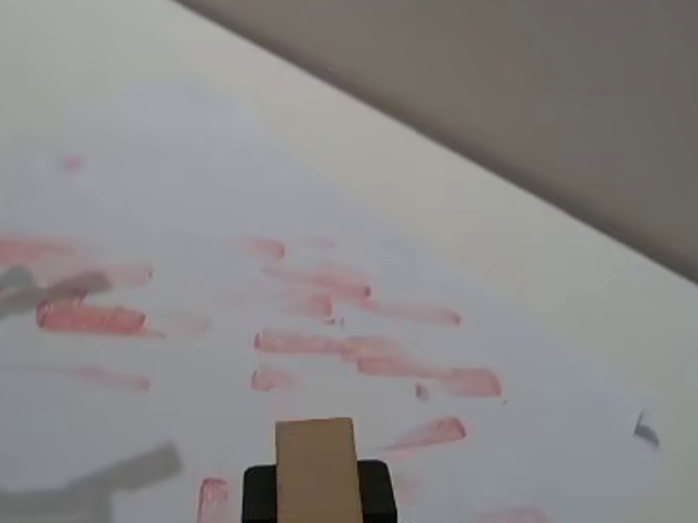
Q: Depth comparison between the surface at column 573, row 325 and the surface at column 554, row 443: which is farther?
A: the surface at column 573, row 325
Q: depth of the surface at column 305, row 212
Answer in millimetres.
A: 335 millimeters
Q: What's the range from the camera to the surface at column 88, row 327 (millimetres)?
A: 270 millimeters
